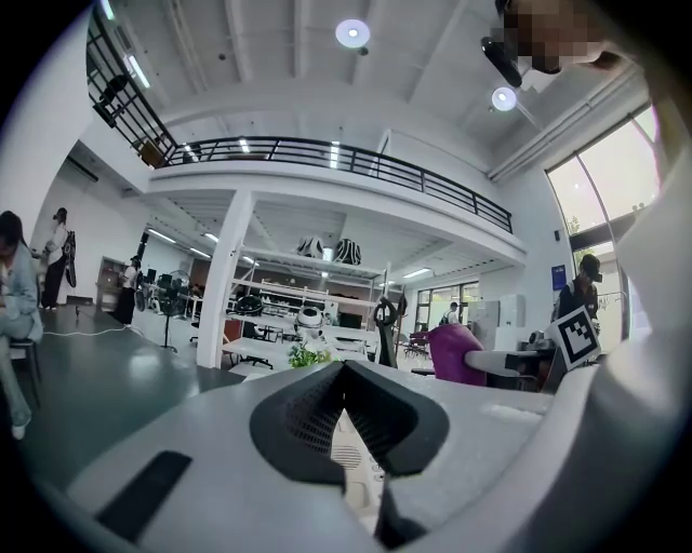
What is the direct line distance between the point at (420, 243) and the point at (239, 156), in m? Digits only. 3.815
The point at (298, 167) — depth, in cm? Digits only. 189.0
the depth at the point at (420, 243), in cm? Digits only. 311.4
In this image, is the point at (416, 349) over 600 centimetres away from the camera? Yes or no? No.
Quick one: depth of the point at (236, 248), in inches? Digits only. 72.5
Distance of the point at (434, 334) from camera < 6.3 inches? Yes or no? No.
